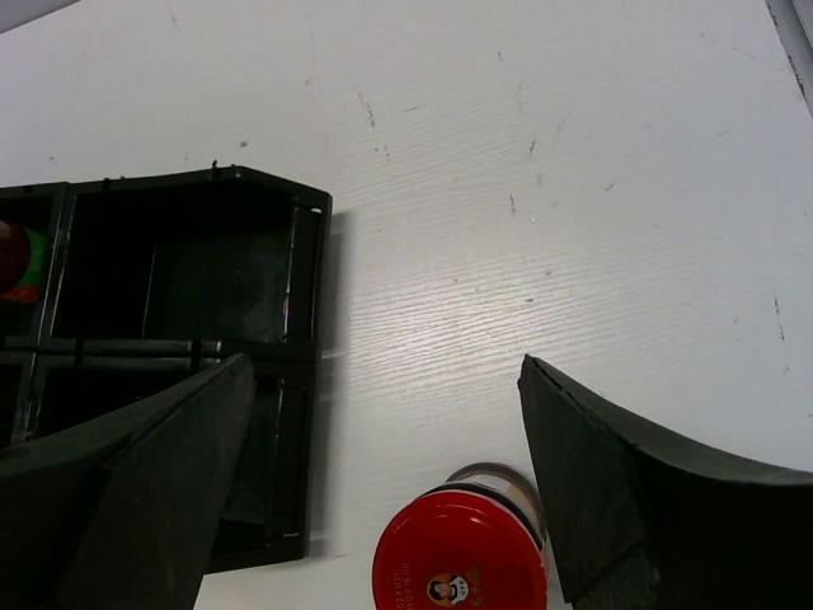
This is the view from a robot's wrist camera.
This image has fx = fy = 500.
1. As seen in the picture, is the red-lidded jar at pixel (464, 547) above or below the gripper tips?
below
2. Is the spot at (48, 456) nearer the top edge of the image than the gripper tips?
no
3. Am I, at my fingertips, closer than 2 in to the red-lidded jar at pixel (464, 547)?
no
